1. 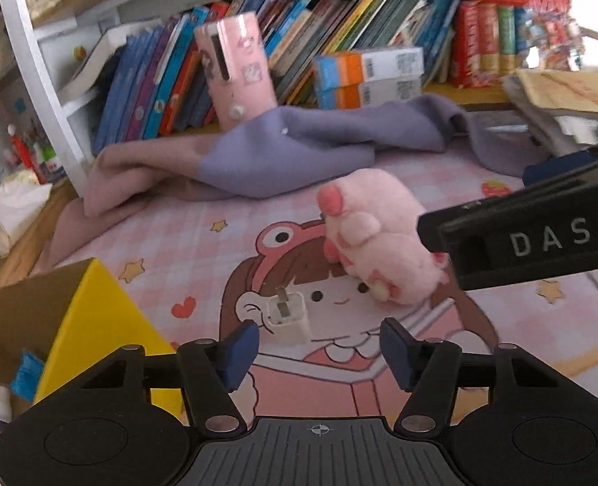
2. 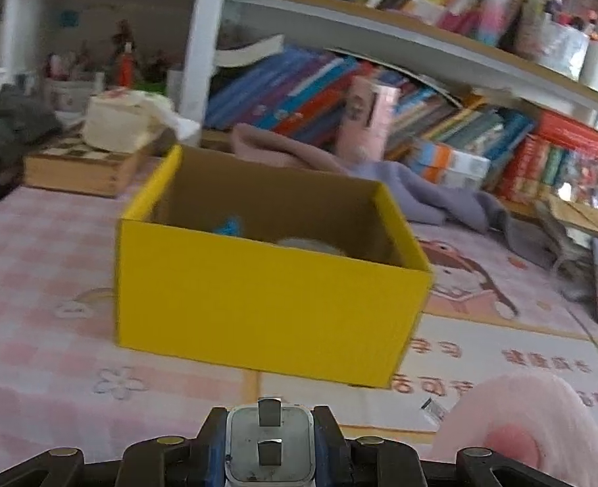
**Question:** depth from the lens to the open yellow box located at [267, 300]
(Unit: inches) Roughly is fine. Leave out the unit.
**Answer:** 14

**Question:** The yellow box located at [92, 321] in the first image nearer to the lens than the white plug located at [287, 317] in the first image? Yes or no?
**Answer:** Yes.

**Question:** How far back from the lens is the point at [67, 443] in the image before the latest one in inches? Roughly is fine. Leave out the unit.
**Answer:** 2

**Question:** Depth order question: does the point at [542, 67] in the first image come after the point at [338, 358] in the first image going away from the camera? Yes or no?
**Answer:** Yes.

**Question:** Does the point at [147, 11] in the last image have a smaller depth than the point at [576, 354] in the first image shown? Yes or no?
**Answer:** No.

